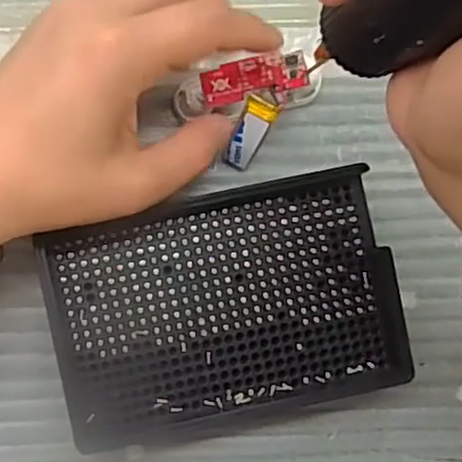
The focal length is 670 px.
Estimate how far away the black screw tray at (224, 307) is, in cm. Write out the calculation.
Endpoints: (51, 338), (394, 263)
Physical size: about 14.7 cm
Apparent size = sqrt((394 - 51)^2 + (338 - 263)^2) = 351 px
Distance = focal length * physical size / apparent size = 670 * 14.7 / 351 = 28.1 cm
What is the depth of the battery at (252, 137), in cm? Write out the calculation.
Endpoints: (267, 98), (232, 167)
Physical size: about 3.2 cm
Apparent size = sqrt((267 - 232)^2 + (167 - 98)^2) = 77 px
Distance = focal length * physical size / apparent size = 670 * 3.2 / 77 = 27.8 cm
